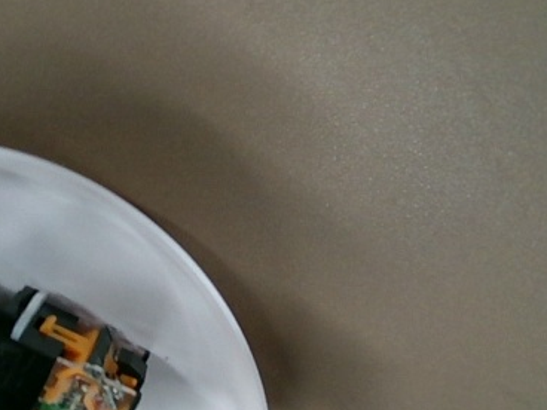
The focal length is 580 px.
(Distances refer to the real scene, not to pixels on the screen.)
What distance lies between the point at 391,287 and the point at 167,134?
81 mm

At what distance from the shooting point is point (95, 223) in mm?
161

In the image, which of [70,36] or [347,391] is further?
[347,391]

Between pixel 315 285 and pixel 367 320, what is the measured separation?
19 mm

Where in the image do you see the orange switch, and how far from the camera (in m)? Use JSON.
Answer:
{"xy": [18, 376], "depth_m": 0.146}

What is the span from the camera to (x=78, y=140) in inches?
6.42

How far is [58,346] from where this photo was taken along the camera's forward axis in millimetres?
151

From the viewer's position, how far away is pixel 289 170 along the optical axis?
169 millimetres

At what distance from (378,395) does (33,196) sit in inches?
4.79

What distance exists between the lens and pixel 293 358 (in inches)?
7.07

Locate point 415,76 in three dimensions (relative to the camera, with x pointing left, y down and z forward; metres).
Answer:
(-0.039, -0.036, 0.167)

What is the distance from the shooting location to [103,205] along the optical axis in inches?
6.13

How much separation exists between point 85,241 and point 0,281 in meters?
0.031

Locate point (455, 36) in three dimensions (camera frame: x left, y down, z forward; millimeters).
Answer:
(-49, -46, 165)

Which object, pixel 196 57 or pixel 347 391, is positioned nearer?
pixel 196 57

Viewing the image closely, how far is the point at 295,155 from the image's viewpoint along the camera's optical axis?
16.8 centimetres

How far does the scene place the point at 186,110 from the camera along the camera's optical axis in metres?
0.164
